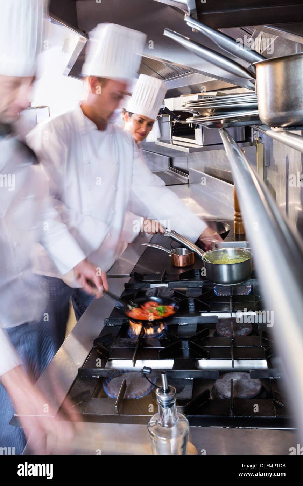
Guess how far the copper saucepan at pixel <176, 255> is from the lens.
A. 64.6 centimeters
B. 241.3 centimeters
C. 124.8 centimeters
B

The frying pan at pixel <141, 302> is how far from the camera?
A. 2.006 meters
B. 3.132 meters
A

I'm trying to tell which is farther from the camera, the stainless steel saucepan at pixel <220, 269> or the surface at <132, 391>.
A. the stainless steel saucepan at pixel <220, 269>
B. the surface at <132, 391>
A

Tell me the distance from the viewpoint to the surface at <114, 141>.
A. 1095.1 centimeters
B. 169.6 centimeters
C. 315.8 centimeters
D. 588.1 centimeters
C

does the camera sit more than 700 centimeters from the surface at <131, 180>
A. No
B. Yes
A

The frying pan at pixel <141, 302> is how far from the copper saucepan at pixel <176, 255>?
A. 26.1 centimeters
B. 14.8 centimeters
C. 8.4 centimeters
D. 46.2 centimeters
D

